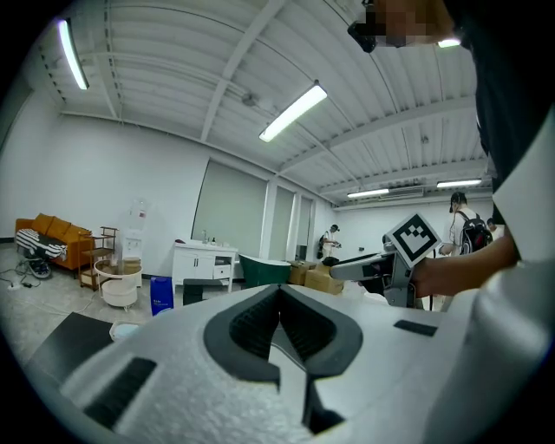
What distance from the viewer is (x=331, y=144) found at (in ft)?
6.967

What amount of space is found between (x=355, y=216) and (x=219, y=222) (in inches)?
182.87

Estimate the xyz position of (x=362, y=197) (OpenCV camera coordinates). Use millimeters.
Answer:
(3173, -917, 4341)

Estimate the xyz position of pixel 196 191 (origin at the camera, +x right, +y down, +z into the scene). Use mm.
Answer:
(-1671, -629, 2395)

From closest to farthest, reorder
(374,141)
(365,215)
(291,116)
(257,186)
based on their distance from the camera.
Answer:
(291,116), (374,141), (257,186), (365,215)

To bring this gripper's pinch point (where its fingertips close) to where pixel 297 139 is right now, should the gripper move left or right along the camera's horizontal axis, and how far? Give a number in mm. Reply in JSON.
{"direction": "right", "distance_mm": 367}

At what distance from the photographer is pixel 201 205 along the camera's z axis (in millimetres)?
2498

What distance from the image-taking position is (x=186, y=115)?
1.702 metres

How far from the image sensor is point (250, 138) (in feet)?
7.881

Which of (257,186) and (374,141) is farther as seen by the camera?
(257,186)

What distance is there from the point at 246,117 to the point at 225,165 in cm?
129.2

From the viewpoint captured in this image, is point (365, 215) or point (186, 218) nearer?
point (186, 218)

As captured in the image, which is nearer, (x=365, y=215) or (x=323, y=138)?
(x=323, y=138)

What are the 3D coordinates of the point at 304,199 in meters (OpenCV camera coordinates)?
(0.939, -0.766, 4.466)

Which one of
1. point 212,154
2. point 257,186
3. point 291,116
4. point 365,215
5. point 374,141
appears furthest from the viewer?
point 365,215

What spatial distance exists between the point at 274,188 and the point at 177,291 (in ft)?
10.522

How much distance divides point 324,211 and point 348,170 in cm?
230.3

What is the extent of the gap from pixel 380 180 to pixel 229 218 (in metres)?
3.918

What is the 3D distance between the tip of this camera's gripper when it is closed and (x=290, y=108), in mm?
1879

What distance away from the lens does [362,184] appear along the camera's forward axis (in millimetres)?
3201

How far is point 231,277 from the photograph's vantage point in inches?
86.04

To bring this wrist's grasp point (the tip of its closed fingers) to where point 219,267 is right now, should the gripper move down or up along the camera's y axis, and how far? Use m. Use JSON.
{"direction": "down", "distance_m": 0.732}

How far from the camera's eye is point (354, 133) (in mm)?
1754

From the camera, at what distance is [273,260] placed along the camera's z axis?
10.722 ft

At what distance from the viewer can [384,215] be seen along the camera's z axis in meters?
3.787

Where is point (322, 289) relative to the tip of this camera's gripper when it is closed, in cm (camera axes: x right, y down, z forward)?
(90.6, 134.3, 234.0)

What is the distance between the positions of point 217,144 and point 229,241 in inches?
84.55
